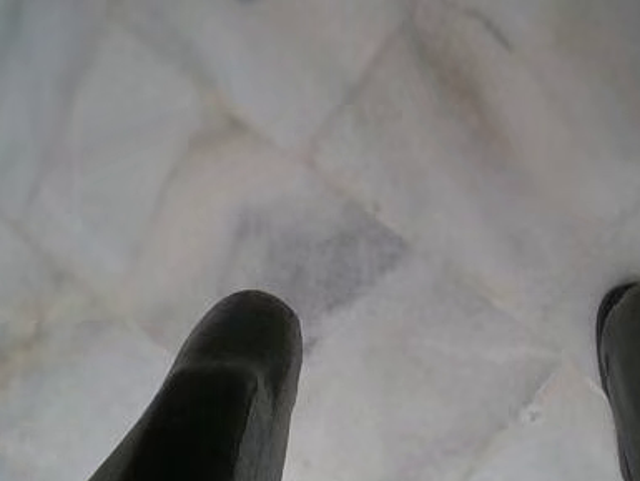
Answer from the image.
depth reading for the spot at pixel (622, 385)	0.090 m
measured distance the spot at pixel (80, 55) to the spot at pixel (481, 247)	0.439 m
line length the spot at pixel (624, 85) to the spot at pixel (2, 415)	0.715 m
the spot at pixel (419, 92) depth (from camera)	0.615 m
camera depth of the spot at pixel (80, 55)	0.723 m
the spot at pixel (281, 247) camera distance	0.657 m
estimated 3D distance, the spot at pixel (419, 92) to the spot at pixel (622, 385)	0.548 m
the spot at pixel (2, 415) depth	0.774 m
